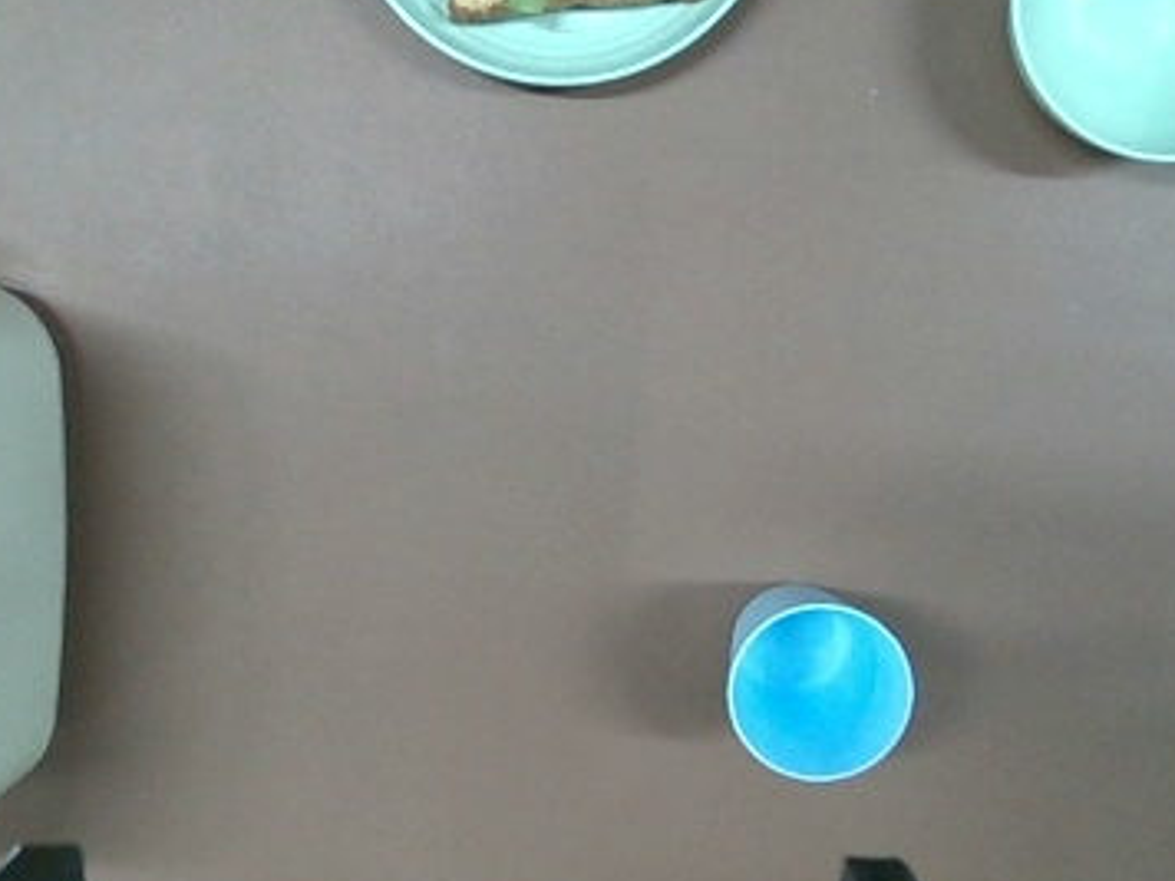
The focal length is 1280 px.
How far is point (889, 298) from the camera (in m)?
0.599
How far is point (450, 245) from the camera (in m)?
0.606
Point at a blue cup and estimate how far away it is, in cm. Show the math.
Pixel: (816, 678)
Opposite edges: (731, 683), (912, 683)
Size in the image = 912 - 731 = 181 px
Physical size ≈ 8.1 cm
Depth = focal length × physical size / size in the image = 1280 × 8.1 / 181 = 57.3 cm
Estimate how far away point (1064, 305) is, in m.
0.595
